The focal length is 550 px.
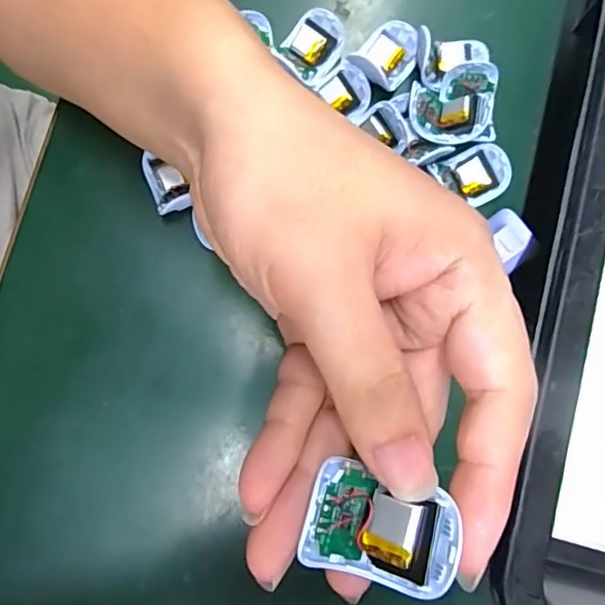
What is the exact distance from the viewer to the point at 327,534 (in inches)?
6.00

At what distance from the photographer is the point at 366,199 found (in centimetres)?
14.9

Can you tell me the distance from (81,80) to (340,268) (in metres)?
0.165

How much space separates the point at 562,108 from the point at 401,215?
0.255m

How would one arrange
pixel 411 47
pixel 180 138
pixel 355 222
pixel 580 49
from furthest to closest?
1. pixel 580 49
2. pixel 411 47
3. pixel 180 138
4. pixel 355 222

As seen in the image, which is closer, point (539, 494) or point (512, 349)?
point (512, 349)

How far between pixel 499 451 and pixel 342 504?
1.80 inches

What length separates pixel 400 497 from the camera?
15.6 cm

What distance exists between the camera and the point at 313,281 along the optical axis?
142 mm

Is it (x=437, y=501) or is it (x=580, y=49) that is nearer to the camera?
(x=437, y=501)

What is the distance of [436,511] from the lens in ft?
0.505

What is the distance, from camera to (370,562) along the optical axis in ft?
0.521

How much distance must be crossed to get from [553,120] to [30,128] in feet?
1.379

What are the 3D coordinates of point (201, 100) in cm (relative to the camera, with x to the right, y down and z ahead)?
(-3.2, -6.4, 16.9)

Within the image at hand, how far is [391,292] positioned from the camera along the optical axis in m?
0.161

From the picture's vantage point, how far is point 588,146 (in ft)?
0.755

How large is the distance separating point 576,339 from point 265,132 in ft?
0.482

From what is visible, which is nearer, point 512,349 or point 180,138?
point 512,349

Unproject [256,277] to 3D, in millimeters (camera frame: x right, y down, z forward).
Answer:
(-13, -7, 152)

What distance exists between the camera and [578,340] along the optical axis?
215 millimetres

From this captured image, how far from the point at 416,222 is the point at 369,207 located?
0.047ft

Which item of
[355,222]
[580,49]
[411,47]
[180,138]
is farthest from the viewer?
[580,49]

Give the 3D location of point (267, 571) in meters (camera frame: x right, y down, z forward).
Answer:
(-0.010, 0.072, 0.150)
